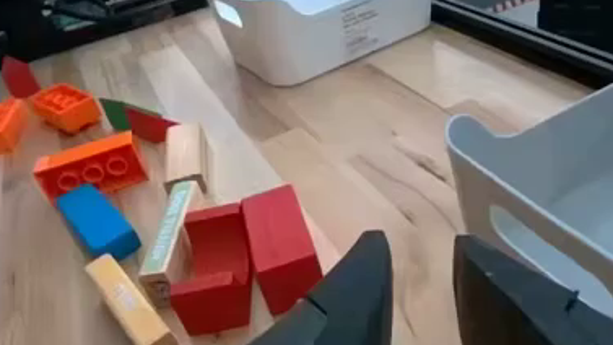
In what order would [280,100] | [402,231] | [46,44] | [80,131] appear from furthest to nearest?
1. [46,44]
2. [80,131]
3. [280,100]
4. [402,231]

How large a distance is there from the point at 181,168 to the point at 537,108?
25.2 cm

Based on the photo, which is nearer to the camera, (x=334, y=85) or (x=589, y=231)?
(x=589, y=231)

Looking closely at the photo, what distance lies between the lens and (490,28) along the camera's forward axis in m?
0.452

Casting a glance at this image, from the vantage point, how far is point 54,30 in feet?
2.189

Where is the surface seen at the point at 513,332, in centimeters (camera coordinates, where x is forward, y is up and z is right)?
(7.4, -2.4, 3.0)

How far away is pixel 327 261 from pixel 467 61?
0.244 meters

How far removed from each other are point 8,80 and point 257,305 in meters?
0.428

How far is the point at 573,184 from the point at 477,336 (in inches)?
8.88

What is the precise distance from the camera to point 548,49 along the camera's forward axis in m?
0.400

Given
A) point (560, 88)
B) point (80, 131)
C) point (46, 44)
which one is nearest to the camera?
point (560, 88)

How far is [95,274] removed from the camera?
284 mm

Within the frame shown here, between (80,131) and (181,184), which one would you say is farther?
(80,131)

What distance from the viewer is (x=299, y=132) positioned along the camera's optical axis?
1.308 feet

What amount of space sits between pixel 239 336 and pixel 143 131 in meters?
0.234

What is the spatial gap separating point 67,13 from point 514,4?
259.8 cm

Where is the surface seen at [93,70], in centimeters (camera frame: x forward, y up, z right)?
(58.4, 10.7, -22.2)

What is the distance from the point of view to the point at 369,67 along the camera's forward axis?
0.462m

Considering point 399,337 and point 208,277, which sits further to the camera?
point 208,277

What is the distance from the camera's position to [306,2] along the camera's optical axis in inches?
22.99

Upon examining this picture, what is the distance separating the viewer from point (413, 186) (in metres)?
0.319

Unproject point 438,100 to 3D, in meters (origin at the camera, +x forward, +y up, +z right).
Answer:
(0.395, 0.055, 0.101)

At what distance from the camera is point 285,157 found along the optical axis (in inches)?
14.79
